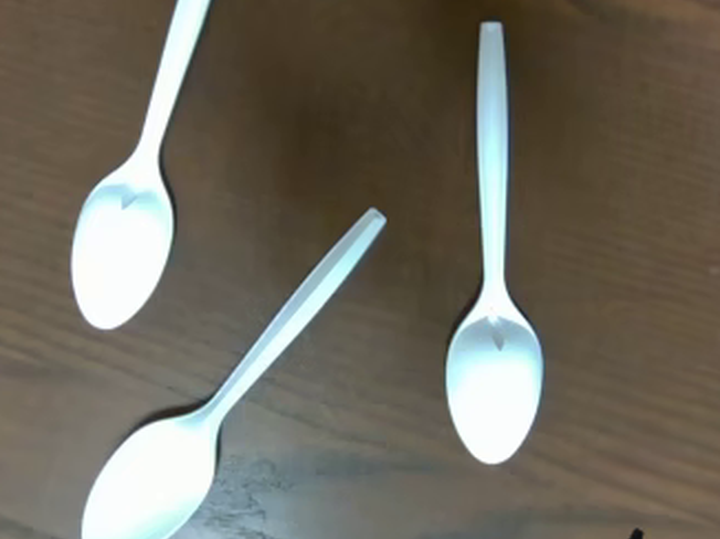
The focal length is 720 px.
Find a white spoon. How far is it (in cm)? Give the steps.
Location: (495, 350)
Edge pixels: (494, 23), (494, 462)
Size in pixels = 462 − 23 = 439 px
Actual size ≈ 17.0 cm
Depth = focal length × actual size / size in pixels = 720 × 17.0 / 439 = 27.9 cm
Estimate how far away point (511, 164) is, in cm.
27.8
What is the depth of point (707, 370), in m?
0.284
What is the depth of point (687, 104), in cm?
27.8
